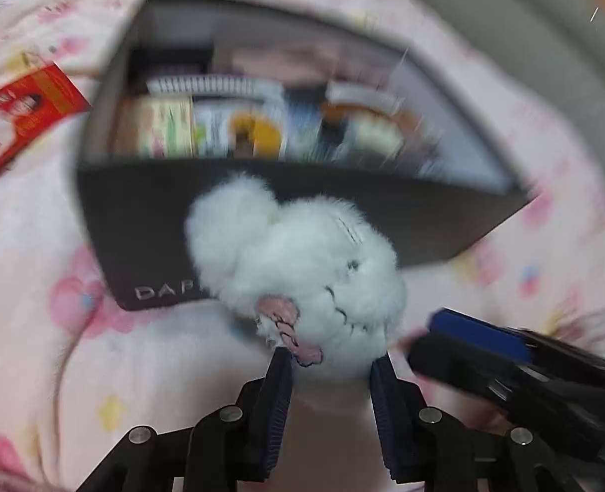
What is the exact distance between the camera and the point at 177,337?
0.472 ft

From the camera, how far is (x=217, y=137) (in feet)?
0.60

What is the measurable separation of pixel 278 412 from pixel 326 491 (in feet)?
0.33

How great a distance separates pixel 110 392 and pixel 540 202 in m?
0.45

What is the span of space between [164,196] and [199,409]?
0.323ft

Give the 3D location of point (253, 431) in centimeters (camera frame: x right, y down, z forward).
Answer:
(-1.4, 4.8, 6.9)

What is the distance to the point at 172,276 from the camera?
0.14 meters

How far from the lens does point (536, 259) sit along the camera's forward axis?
27.0 cm

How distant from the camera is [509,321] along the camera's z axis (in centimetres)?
24.8

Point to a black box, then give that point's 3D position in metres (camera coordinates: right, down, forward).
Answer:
(141, 233), at (-0.060, -0.006, 0.103)

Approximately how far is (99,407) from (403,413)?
134 millimetres

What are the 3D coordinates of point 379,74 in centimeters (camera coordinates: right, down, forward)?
(8.4, -20.2, 31.0)

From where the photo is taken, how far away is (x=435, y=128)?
0.29 m

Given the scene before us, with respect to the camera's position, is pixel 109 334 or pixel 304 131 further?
pixel 304 131

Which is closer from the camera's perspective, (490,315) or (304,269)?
(304,269)

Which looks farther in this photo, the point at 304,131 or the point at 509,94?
the point at 509,94

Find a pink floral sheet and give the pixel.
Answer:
(21, 353)

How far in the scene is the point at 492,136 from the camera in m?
0.23

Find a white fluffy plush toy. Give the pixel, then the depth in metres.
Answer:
[296,263], 0.097 metres

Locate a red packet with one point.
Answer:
[6, 128]

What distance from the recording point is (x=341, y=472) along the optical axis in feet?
0.45
